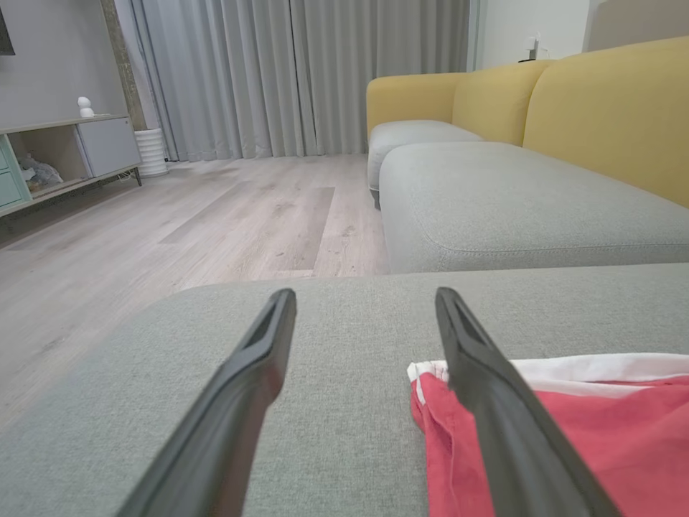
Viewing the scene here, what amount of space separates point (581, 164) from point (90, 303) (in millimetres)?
1612

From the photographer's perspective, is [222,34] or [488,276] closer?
[488,276]

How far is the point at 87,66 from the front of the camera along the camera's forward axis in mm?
2609

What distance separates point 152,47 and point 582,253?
3941 mm

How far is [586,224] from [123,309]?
1.218 meters

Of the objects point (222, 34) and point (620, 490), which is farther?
point (222, 34)

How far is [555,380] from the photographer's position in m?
0.208

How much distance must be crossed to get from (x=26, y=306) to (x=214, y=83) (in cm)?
286.2

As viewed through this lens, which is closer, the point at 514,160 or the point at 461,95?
the point at 514,160

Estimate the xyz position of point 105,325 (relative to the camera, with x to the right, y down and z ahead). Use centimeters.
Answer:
(-67.4, 19.0, 100.5)

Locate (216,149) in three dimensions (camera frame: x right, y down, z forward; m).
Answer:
(-1.276, -1.086, 3.608)

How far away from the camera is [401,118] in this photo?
2746 mm

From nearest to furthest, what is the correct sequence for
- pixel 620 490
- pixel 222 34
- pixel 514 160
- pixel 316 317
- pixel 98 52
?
1. pixel 620 490
2. pixel 316 317
3. pixel 514 160
4. pixel 98 52
5. pixel 222 34

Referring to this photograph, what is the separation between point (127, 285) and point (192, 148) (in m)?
2.762

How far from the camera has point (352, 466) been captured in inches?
7.23

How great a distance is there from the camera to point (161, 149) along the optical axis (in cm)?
299.6

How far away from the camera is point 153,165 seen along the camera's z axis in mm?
2932

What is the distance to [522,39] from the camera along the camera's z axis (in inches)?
82.43

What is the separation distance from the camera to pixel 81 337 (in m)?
0.968

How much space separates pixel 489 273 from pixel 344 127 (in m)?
3.384

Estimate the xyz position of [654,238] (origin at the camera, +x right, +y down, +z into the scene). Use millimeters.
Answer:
(497, -34, 522)

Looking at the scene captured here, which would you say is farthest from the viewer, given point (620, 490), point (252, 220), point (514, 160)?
point (252, 220)

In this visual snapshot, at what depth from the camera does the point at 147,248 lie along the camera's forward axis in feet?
5.028
